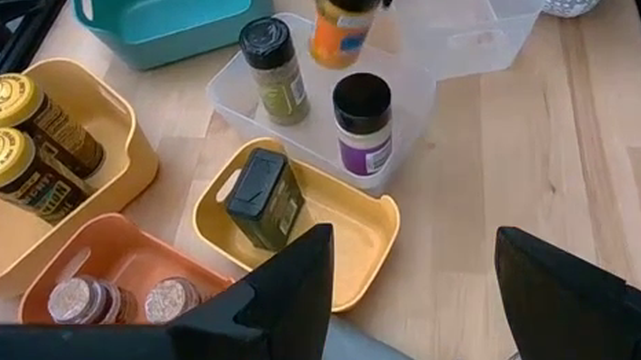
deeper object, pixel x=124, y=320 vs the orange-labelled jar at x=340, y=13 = pixel x=124, y=320
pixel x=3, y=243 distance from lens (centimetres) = 44.4
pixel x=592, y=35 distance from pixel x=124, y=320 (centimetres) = 55.2
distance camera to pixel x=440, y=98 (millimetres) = 459
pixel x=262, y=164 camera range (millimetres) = 352
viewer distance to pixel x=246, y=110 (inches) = 18.9
